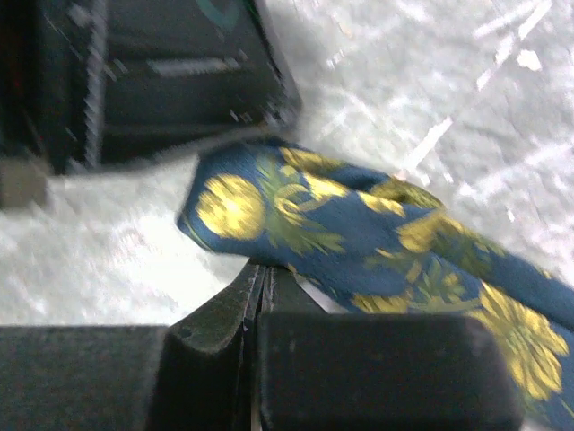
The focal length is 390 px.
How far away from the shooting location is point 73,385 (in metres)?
0.030

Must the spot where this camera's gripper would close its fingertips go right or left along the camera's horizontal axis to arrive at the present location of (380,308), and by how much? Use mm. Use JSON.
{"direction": "right", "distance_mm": 41}

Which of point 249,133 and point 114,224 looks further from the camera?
point 114,224

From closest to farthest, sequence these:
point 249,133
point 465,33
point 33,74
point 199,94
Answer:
point 33,74, point 199,94, point 249,133, point 465,33

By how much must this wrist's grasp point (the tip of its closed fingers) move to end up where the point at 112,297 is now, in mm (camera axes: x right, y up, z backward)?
(-65, -16, -9)

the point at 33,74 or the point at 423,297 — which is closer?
the point at 33,74

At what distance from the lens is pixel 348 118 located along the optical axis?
152 mm

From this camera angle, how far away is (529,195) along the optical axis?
0.152m

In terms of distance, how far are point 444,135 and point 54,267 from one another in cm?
16.6

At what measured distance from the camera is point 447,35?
149 millimetres

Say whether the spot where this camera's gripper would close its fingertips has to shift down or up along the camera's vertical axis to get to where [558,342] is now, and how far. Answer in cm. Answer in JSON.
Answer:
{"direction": "down", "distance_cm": 2.7}

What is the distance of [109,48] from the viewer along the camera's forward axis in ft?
0.243

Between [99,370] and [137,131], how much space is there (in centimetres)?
6.9

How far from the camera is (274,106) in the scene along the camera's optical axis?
0.125 m

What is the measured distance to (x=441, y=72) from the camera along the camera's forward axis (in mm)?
150

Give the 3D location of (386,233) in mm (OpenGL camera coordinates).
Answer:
(32, -6, -126)

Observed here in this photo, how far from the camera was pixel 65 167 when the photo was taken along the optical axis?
3.07 inches

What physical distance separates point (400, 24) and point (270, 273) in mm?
108

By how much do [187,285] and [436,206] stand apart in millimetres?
99

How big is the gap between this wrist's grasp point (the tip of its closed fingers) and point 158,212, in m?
0.049

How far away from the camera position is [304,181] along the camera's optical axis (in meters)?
0.127

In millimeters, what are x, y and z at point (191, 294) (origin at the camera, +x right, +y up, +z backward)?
(-39, -32, -158)

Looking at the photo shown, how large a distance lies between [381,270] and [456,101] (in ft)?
0.243

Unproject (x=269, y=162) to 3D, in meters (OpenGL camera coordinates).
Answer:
(-0.006, 0.018, -0.129)

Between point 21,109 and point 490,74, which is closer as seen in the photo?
point 21,109

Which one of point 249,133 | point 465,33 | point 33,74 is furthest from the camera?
point 465,33

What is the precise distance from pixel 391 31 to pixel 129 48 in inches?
4.25
